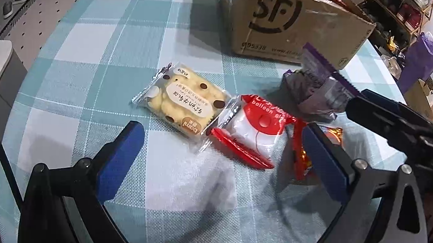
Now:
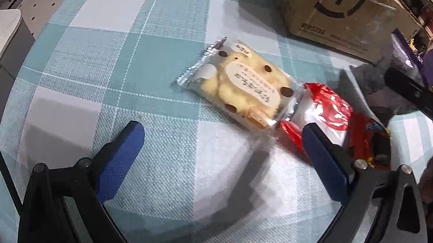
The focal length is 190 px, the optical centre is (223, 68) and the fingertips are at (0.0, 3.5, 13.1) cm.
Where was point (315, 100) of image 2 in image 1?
[246, 110]
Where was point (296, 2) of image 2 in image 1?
[235, 24]
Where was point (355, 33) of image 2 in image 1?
[299, 43]
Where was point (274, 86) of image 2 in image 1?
[208, 100]
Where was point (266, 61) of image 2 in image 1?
[204, 80]
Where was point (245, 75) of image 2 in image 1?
[182, 93]
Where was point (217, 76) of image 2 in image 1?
[161, 95]
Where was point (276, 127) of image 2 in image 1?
[207, 134]
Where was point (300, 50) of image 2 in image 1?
[244, 66]
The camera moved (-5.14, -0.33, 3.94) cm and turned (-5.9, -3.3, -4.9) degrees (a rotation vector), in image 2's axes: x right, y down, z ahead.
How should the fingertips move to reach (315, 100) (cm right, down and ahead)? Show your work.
Same point in image 1: (246, 110)
Lens distortion: too large to triangulate
Depth ≈ 15.6 cm
Right of the camera ≈ 8.4 cm
Down from the camera ≈ 2.9 cm
From the fingertips = (right, down, depth) − fingertips = (8.4, 2.9, 15.6) − (0.0, 3.5, 13.1) = (8.4, -0.6, 2.5) cm
Between the fingers? no
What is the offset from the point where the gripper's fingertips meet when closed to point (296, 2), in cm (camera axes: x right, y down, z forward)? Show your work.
Same point in image 1: (235, 24)
Lens distortion: too large to triangulate
Depth ≈ 20.9 cm
Right of the camera ≈ 8.9 cm
Down from the camera ≈ -8.0 cm
From the fingertips = (right, down, depth) − fingertips = (8.9, -8.0, 20.9) − (0.0, 3.5, 13.1) = (8.9, -11.5, 7.8) cm
Between the fingers? no
